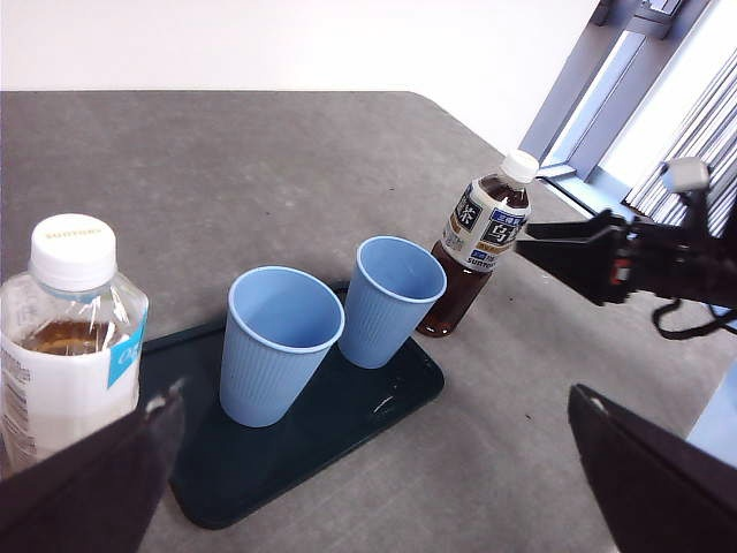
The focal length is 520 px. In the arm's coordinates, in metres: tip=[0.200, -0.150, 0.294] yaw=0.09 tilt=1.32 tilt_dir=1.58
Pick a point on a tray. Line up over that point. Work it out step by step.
Tray: pixel (234, 467)
Where the gripper would land: below the image
Error right in the image ~ -0.030 m
Error up in the image ~ 0.148 m
Image right, in the arm's axes = (cos(yaw), sin(yaw)) = (cos(0.09), sin(0.09)) = (0.996, 0.090)
Image up, in the arm's axes = (-sin(yaw), cos(yaw)) = (-0.090, 0.996)
Move = error right * image right + error up * image up = -0.030 * (0.996, 0.090) + 0.148 * (-0.090, 0.996) = (-0.043, 0.145) m
Target = tip + move = (0.200, -0.150) + (-0.043, 0.145) = (0.157, -0.005) m
Distance to move = sqrt((-0.043)**2 + 0.145**2) = 0.151 m
Lined up before moving (within 0.02 m)? 0.151 >= 0.02, so no
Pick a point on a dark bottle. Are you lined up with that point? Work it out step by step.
Dark bottle: pixel (489, 213)
Where the gripper would land: below the image
Error right in the image ~ 0.135 m
Error up in the image ~ 0.327 m
Image right, in the arm's axes = (cos(yaw), sin(yaw)) = (cos(0.09), sin(0.09)) = (0.996, 0.090)
Image up, in the arm's axes = (-sin(yaw), cos(yaw)) = (-0.090, 0.996)
Move = error right * image right + error up * image up = 0.135 * (0.996, 0.090) + 0.327 * (-0.090, 0.996) = (0.105, 0.338) m
Target = tip + move = (0.200, -0.150) + (0.105, 0.338) = (0.305, 0.188) m
Distance to move = sqrt(0.105**2 + 0.338**2) = 0.354 m
Lined up (within 0.02 m)? 0.354 >= 0.02, so no
